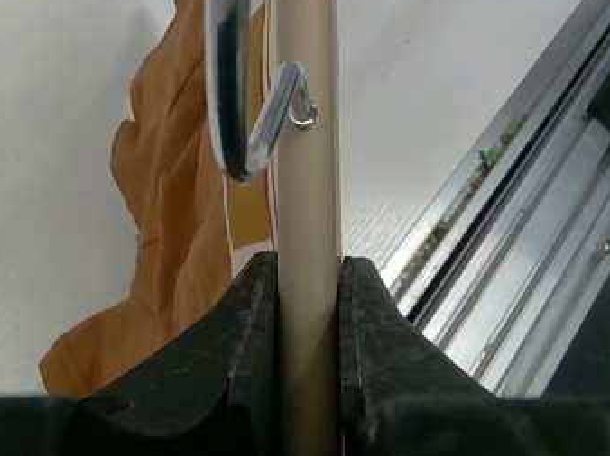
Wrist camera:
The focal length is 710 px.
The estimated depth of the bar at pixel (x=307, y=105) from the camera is 11.8 centimetres.
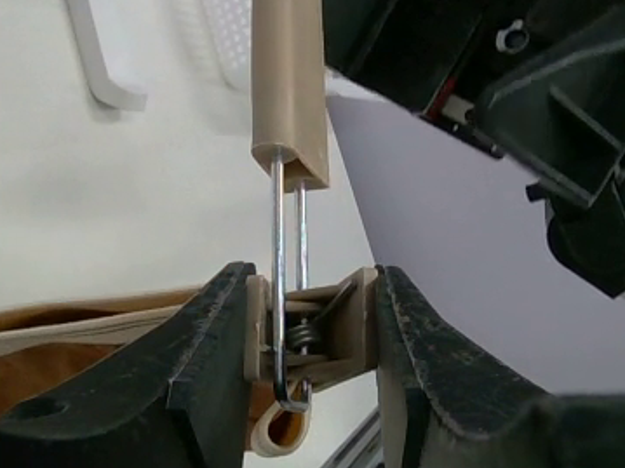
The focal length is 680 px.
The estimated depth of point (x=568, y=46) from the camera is 21.0 centimetres.
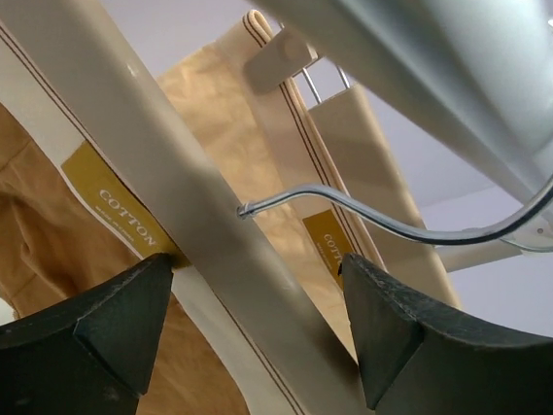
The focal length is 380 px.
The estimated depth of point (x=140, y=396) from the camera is 11.6 centimetres.
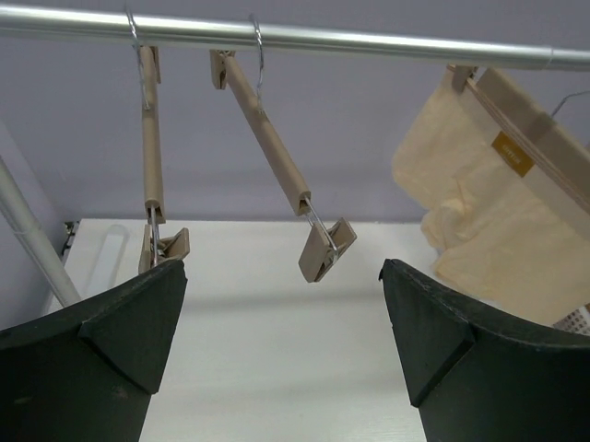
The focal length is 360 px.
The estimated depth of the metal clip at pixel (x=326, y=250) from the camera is 25.4 centimetres.
